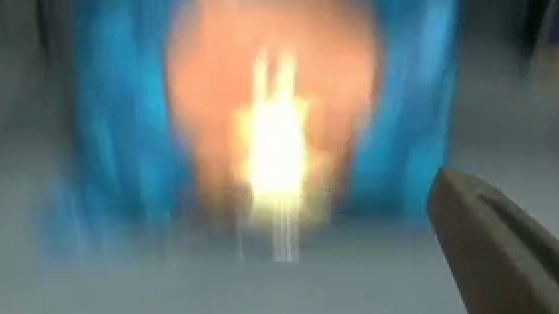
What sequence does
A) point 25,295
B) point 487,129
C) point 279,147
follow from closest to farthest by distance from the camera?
1. point 25,295
2. point 279,147
3. point 487,129

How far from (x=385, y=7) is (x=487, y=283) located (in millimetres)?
214

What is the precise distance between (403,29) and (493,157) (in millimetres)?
125

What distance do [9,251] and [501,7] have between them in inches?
15.92

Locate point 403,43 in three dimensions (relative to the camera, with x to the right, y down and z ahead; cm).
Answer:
(5.2, -5.0, 31.2)

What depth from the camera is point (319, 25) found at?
30.4cm

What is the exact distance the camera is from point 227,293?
28.4cm

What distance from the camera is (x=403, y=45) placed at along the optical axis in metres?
0.31

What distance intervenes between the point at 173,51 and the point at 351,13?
80mm

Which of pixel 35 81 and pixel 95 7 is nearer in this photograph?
pixel 95 7

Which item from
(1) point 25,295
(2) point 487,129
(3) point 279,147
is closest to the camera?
(1) point 25,295

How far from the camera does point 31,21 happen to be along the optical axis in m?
0.48

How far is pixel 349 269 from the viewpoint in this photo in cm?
30.7

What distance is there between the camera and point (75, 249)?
29.6 centimetres

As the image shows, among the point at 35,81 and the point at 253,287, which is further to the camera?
the point at 35,81

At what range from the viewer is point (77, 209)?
30.9 centimetres

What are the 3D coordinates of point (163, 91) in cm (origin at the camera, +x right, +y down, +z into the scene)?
(-5.3, -3.0, 29.3)

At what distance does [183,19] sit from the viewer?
0.948 feet

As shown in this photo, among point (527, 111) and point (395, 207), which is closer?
point (395, 207)

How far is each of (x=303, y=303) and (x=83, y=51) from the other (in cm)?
15.4

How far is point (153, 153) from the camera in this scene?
29.8 cm

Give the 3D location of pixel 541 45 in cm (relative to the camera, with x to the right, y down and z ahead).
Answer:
(17.7, -7.7, 51.2)

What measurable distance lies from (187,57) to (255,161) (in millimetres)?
58
